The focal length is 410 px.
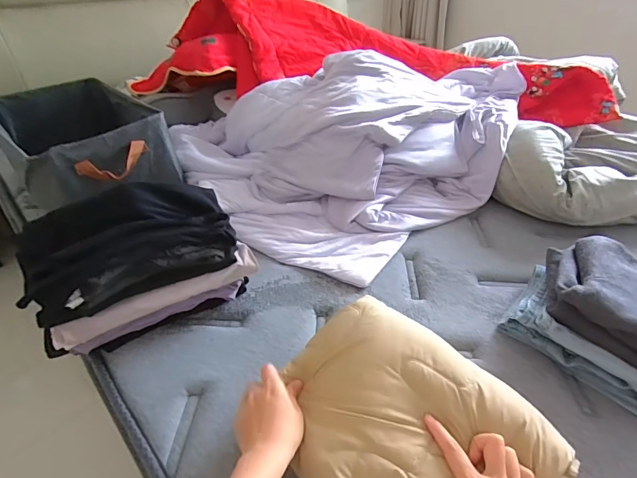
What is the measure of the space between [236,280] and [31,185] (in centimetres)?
51.3

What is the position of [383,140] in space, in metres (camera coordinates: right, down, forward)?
(0.150, -0.226, 0.930)

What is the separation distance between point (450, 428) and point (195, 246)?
1.449 feet

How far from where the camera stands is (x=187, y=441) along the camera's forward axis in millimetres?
538

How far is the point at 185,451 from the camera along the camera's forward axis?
0.53 m

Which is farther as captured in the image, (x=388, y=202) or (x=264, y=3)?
(x=264, y=3)

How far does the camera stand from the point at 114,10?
1.70 metres

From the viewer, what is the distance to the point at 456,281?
0.75 m

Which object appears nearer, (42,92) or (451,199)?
(451,199)

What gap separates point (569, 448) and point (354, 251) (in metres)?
0.50

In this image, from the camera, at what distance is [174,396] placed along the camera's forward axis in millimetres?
588

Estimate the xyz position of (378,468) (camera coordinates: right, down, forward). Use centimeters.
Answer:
(6.1, 23.0, 40.9)

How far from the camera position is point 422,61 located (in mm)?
1362

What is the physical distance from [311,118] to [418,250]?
40.9 centimetres

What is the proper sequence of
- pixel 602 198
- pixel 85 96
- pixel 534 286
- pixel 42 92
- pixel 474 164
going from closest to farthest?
1. pixel 534 286
2. pixel 602 198
3. pixel 474 164
4. pixel 42 92
5. pixel 85 96

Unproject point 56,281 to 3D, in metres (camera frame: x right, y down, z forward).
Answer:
(-0.341, 0.055, 0.568)

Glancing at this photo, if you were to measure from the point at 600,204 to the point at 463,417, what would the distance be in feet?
2.08

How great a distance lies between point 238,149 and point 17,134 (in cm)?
56.5

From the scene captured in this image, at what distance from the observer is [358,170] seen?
0.93m

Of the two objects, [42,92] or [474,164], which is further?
[42,92]

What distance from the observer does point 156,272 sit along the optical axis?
622mm

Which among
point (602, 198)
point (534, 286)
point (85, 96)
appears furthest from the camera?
point (85, 96)

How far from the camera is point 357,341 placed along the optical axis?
0.51 meters
